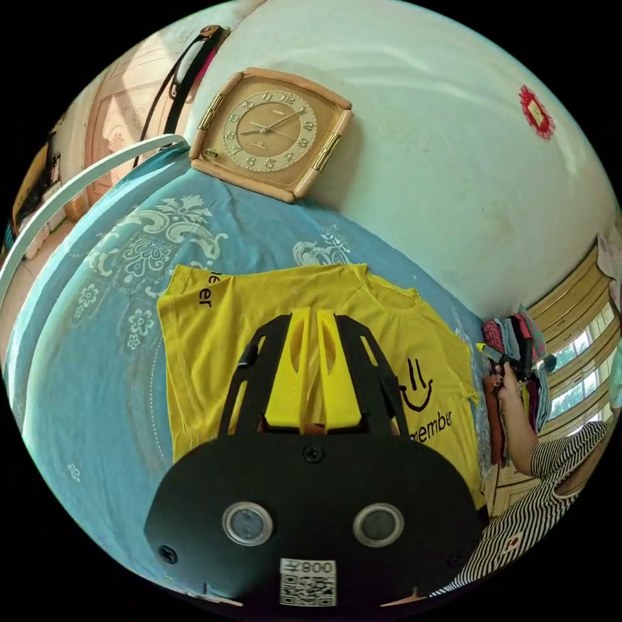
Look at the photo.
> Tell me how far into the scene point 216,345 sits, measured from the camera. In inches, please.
About 10.8 in.
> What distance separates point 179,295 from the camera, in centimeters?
About 26.2 cm.
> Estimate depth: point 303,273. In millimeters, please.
About 450 mm.
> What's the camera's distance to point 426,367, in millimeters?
About 526 mm.
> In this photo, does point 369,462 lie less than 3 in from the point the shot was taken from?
Yes.
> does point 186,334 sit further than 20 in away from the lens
No.
